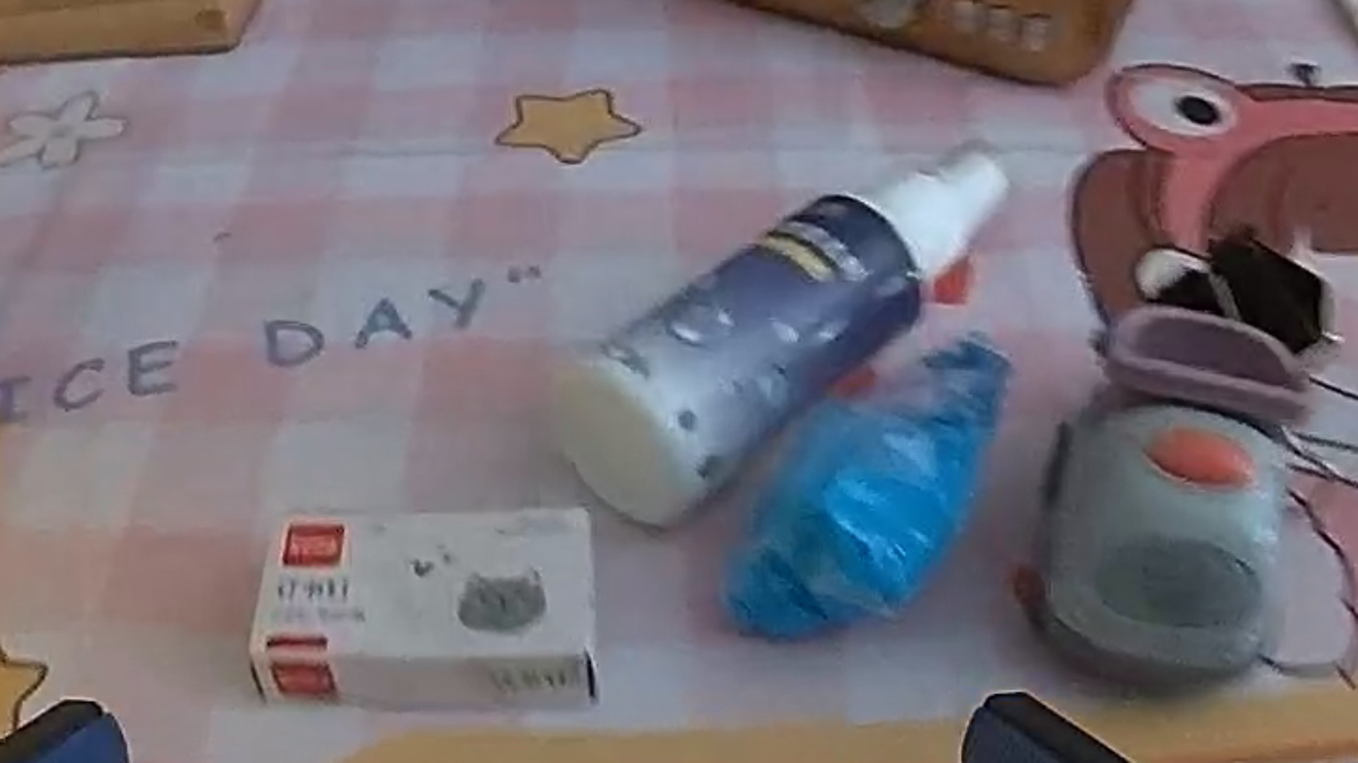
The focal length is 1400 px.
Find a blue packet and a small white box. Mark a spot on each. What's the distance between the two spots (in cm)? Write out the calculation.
Blue packet: pixel (863, 494), depth: about 21.0 cm
Small white box: pixel (427, 631), depth: about 21.7 cm
Difference across the image: about 7.0 cm
Depth difference = 21.7 - 21.0 = 0.7 cm
Straight-line distance = sqrt(difference across the image^2 + depth difference^2) = sqrt(7.0^2 + 0.7^2) = 7.0 cm
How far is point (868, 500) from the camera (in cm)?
20.9
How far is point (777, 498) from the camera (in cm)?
21.5
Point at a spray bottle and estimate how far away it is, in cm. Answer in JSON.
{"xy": [764, 331], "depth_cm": 23.9}
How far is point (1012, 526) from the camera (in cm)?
24.1
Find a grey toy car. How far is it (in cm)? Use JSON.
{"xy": [1162, 550], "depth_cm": 19.6}
